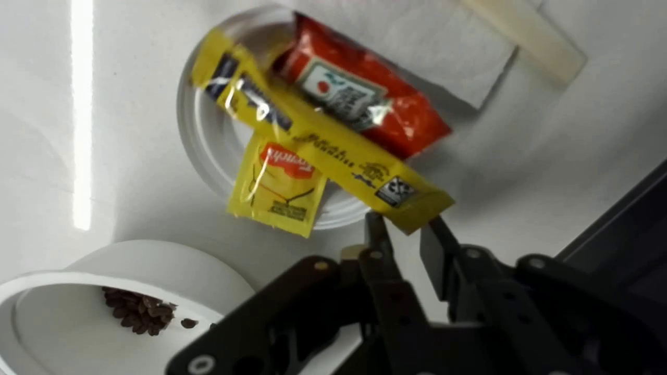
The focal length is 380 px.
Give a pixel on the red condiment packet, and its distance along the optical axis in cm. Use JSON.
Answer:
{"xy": [359, 89], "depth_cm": 13.2}

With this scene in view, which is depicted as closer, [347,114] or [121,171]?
[347,114]

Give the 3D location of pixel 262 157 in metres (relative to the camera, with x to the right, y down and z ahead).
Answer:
(-0.030, -0.013, 0.155)

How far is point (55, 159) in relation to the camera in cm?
18.6

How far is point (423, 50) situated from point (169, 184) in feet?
0.439

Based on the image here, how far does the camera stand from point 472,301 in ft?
0.348

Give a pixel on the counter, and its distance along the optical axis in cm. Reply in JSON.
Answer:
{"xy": [31, 83], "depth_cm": 16.3}

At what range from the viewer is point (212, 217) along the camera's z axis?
7.80 inches

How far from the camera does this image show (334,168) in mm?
136

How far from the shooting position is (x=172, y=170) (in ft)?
0.601

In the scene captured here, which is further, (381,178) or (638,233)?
(638,233)

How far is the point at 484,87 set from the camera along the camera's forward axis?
0.461ft

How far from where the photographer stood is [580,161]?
0.529ft

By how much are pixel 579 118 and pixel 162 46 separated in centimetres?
16.6

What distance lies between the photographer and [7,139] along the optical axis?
18.1 centimetres

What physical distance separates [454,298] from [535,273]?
28 millimetres

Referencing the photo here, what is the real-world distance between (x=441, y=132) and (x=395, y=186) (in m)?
0.025

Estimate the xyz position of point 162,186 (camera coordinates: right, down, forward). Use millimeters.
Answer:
(-86, -2, 190)
